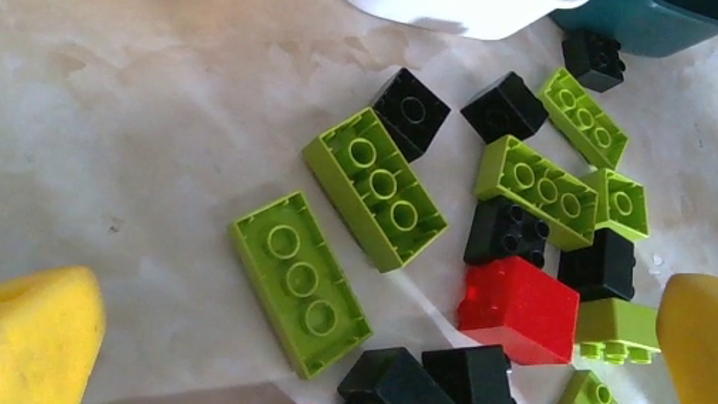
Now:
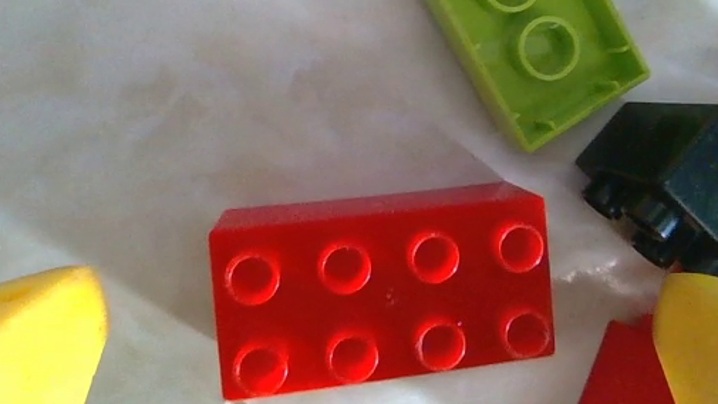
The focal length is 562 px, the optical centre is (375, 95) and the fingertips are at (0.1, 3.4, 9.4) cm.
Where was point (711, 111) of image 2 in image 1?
[399, 351]
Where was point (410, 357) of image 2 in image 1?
out of view
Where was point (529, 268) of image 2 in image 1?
out of view
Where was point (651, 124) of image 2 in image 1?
[374, 361]
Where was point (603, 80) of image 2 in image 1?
[350, 336]
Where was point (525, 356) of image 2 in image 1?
out of view
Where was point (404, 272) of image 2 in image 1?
out of view
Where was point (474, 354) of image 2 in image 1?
out of view
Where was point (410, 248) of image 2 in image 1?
out of view
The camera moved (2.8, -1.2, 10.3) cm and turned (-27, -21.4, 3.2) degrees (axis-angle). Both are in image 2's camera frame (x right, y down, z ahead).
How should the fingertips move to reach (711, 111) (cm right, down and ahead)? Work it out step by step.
Same point in image 1: (399, 351)
Lens distortion: small
Without the rotation = (399, 351) rotated by (27, 21.4, -3.2) degrees = (621, 69)
Shift in x = 621 - 711 = -90 px
Pixels from centre = 621 - 375 = 246 px
Depth = (focal length * move right - pixels from centre * move ahead) / shift = (562 * 2.8 - 246 * 10.3) / (-90) = (1573.6 - 2533.8) / (-90) = -960.2 / (-90) = 10.7 cm
Right of the camera = (x - centre x) * depth / focal length = (711 - 375) * 10.7 / 562 = 6.4 cm
Down from the camera = (y - centre y) * depth / focal length = (111 - 95) * 10.7 / 562 = 0.3 cm
Offset = (right, down, depth) - fingertips = (6.4, 0.3, 10.7) - (0.1, 3.4, 9.4) = (6.3, -3.1, 1.3) cm
Would closing now pinch that exact spot? no
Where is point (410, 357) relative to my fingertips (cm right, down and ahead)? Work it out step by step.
Same point in image 1: out of view, so can't triangulate
Depth by eye ≈ 10.1 cm
Right of the camera = (x - centre x) * depth / focal length = (410 - 375) * 10.1 / 562 = 0.6 cm
Down from the camera = (y - centre y) * depth / focal length = (357 - 95) * 10.1 / 562 = 4.7 cm
Offset = (right, down, depth) - fingertips = (0.6, 4.7, 10.1) - (0.1, 3.4, 9.4) = (0.5, 1.3, 0.7) cm
Would closing now pinch that exact spot? maybe
